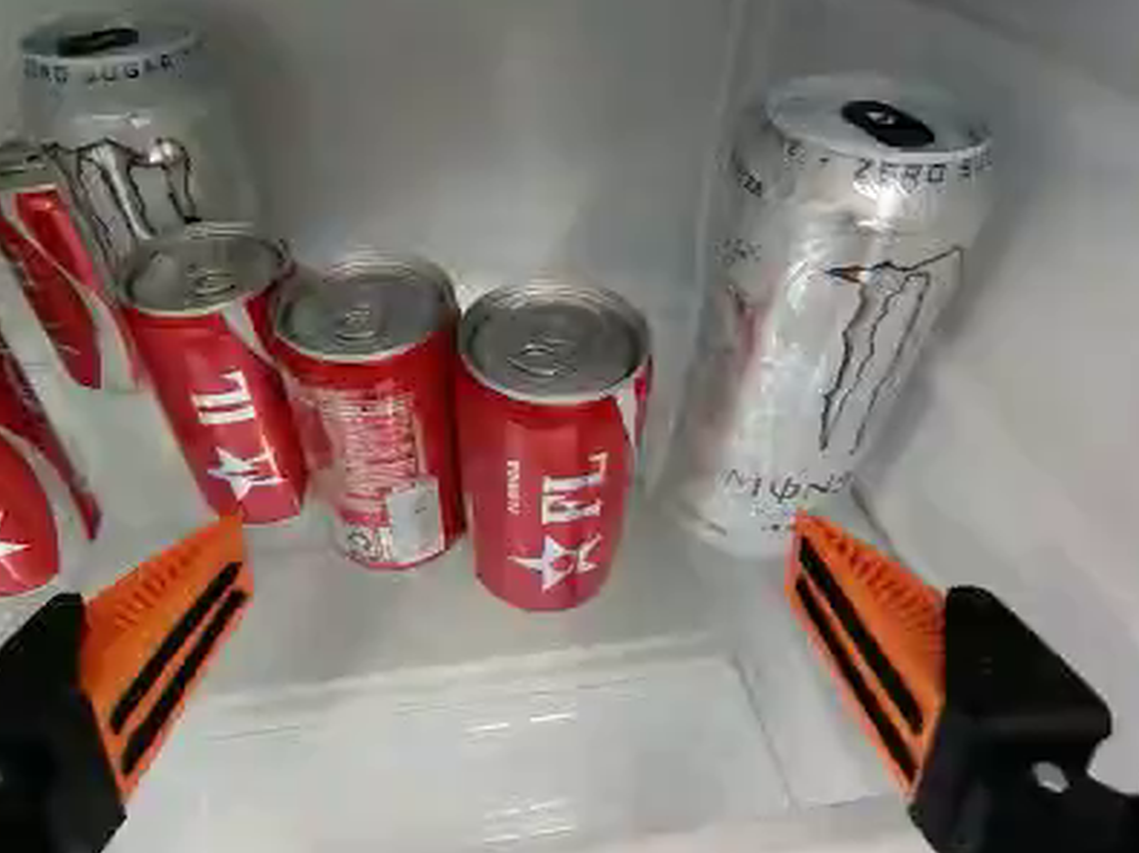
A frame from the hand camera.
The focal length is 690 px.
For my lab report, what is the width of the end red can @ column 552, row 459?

5.3 centimetres

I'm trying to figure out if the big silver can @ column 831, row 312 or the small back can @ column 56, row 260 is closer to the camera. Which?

the big silver can

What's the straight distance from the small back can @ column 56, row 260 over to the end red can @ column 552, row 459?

22.3 centimetres

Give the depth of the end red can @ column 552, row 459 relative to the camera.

19.2 centimetres

